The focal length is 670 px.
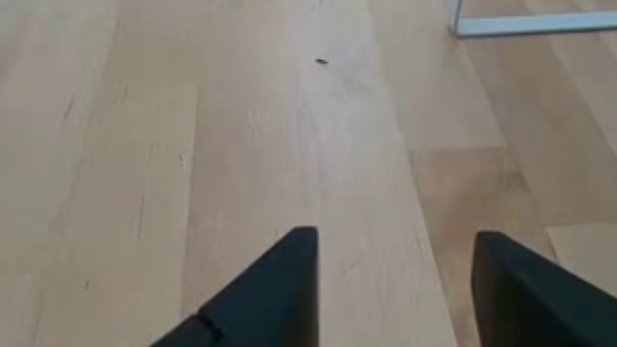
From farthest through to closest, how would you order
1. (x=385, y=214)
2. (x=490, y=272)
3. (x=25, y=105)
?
(x=25, y=105) > (x=385, y=214) > (x=490, y=272)

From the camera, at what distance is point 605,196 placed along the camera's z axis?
27.3 centimetres

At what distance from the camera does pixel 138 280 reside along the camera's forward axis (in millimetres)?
241

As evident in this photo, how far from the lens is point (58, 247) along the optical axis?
0.252 metres

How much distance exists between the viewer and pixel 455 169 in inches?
11.21

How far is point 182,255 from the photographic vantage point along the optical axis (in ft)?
0.820

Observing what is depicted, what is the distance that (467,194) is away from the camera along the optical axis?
0.897ft

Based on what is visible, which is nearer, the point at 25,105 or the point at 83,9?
the point at 25,105

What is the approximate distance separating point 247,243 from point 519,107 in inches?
5.90

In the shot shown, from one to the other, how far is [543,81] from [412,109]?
0.074 meters

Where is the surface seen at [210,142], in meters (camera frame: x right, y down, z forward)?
(-0.042, -0.014, 0.295)

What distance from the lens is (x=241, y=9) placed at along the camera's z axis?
0.376 meters

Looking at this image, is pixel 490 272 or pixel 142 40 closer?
pixel 490 272

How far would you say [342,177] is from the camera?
28.0 cm

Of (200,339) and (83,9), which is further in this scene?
(83,9)

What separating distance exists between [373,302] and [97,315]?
0.307 feet

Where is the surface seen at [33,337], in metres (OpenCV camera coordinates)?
(-0.089, 0.053, 0.224)

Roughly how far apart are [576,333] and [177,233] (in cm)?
20.3

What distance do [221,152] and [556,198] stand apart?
0.142 meters

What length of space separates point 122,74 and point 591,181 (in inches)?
8.75

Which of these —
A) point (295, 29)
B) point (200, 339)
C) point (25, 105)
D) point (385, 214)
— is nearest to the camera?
point (200, 339)

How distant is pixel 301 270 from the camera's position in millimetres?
90

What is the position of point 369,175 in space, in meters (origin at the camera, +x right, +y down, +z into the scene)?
(0.026, 0.001, 0.281)
